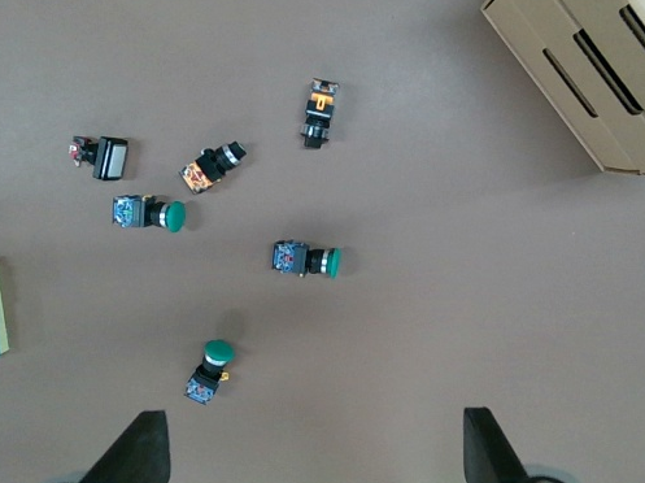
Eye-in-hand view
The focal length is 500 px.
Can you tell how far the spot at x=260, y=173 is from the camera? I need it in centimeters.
61.8 centimeters.
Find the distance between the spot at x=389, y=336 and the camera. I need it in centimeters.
64.6 centimeters.
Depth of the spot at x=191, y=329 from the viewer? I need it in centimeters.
66.5 centimeters.
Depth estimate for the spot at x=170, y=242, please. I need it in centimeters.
64.4 centimeters.
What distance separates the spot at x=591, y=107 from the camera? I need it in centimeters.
48.7 centimeters.
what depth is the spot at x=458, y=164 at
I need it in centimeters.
59.6 centimeters.
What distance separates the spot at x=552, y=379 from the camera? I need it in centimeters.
63.9 centimeters.
